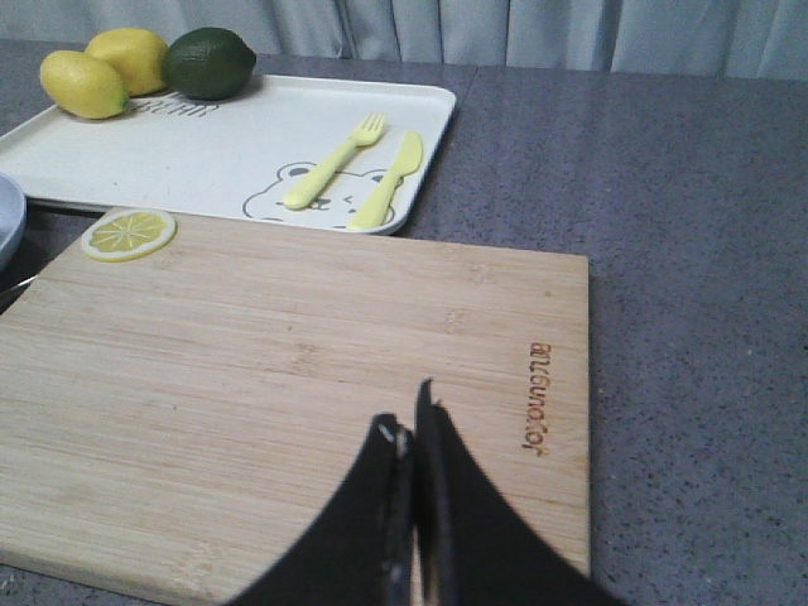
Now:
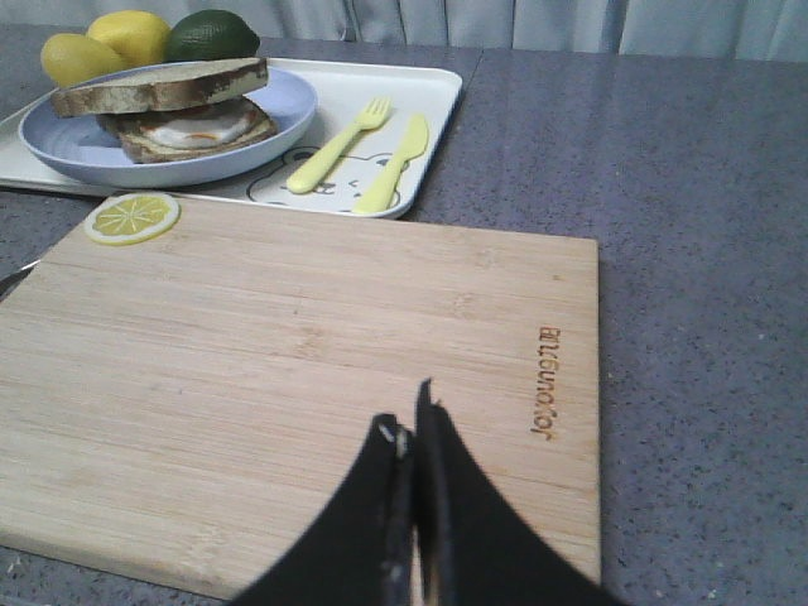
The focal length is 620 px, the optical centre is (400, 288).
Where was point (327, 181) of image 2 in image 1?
[323, 197]
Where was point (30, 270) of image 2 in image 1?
[27, 286]
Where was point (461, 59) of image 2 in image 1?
[455, 77]
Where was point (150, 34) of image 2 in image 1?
[149, 52]
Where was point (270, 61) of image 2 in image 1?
[267, 78]
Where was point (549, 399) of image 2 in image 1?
[540, 415]
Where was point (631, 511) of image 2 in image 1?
[621, 527]
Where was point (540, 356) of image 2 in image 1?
[532, 372]
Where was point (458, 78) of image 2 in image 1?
[452, 95]
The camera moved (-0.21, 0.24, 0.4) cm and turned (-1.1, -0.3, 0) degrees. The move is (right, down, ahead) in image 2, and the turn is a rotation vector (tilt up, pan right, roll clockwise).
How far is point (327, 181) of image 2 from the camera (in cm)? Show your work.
Match in image 1: (323, 197)
Lens distortion: small
With the camera's turn undone = (323, 197) rotated by (1.1, 0.3, 0) degrees = (326, 185)
Parallax in y = 185 − 181 = 4 px, too small to triangulate
Estimated depth ≈ 46.7 cm
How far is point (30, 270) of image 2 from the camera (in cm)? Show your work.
Match in image 1: (27, 286)
Lens distortion: small
With the camera's turn undone = (27, 286) rotated by (1.1, 0.3, 0) degrees = (31, 274)
Parallax in y = 274 − 270 = 4 px, too small to triangulate
Estimated depth ≈ 38.4 cm
